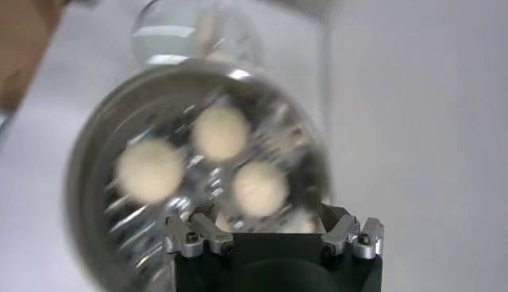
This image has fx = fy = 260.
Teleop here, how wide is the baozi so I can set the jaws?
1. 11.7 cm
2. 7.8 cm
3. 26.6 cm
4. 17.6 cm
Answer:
2
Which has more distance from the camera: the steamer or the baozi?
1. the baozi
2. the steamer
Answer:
1
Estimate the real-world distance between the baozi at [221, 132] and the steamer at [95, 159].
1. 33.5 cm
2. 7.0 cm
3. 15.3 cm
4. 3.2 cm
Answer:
3
